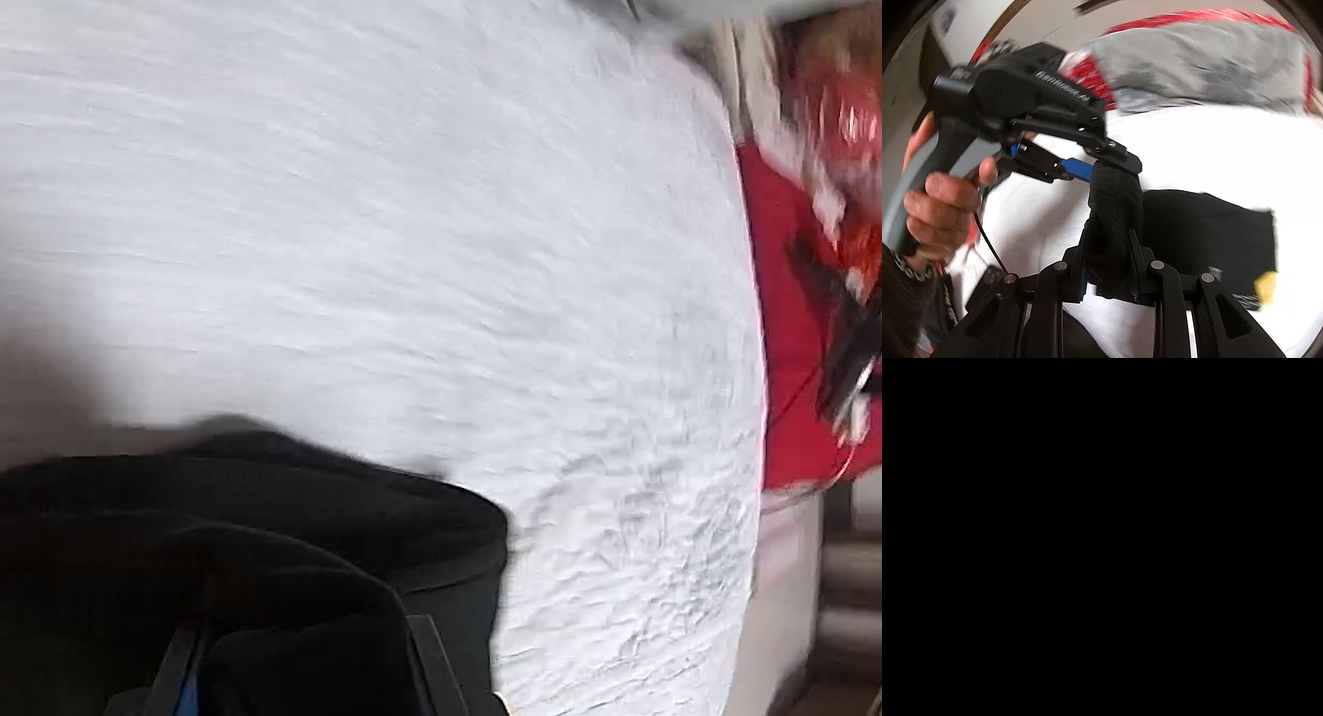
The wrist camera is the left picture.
lens-to-white bed sheet at column 119, row 136 distance	7.2 inches
range to the red cloth at column 798, row 295	26.7 inches
more distant of the surface at column 801, row 582 / the surface at column 270, row 81	the surface at column 801, row 582
